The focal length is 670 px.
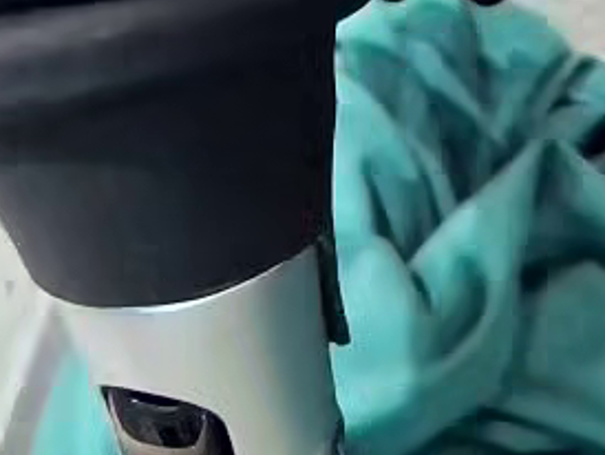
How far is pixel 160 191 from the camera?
0.063 m

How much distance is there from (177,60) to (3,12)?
1.3cm

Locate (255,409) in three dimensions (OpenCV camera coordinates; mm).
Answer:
(-5, 19, 73)

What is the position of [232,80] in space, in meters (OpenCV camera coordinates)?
(-0.006, -0.013, 0.058)

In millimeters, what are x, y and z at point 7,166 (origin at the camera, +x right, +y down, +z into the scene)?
(-25, -6, 64)

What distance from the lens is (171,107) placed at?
0.192 feet

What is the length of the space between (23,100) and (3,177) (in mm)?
11

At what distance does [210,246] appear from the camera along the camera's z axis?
0.219ft

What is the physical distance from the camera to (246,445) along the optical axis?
74 millimetres

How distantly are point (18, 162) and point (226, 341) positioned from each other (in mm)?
25

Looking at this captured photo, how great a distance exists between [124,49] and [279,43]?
0.012 metres

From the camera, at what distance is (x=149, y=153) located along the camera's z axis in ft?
0.200

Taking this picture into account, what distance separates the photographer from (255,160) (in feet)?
0.209

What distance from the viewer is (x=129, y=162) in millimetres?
61

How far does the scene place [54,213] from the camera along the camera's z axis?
66 millimetres

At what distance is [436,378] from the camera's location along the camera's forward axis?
0.123m
